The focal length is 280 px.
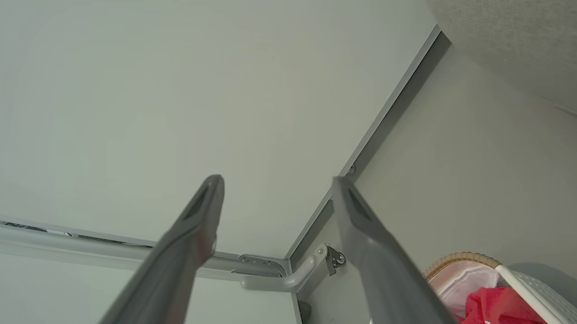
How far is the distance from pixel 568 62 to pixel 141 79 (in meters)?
0.618

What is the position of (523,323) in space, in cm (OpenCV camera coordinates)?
(22.6, 15.5, 26.7)

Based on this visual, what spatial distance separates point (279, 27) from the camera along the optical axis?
53.8cm

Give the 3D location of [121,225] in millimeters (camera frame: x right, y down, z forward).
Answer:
(-480, 184, 747)

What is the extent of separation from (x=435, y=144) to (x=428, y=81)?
169mm

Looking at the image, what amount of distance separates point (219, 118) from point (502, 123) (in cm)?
55.1

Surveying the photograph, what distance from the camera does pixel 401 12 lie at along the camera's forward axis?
563 millimetres

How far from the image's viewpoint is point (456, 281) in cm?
39.0

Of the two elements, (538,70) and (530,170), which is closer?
(538,70)

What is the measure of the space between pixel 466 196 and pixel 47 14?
833 mm

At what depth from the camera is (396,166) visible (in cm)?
70.4

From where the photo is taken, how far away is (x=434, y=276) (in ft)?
1.269

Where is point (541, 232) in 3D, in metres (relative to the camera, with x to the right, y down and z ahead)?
(0.367, 0.102, 0.408)

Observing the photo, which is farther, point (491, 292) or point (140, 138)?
point (140, 138)

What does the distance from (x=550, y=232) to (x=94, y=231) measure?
999mm

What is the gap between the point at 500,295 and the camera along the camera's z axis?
32.2cm

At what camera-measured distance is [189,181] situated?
70.5cm

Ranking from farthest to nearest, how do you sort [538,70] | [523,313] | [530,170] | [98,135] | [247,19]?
1. [98,135]
2. [247,19]
3. [530,170]
4. [523,313]
5. [538,70]

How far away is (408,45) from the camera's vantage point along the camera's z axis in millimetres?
606

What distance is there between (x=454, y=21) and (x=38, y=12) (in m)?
0.645

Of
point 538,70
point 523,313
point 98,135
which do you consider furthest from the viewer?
point 98,135

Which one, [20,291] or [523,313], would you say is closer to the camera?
[523,313]

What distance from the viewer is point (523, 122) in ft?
1.536
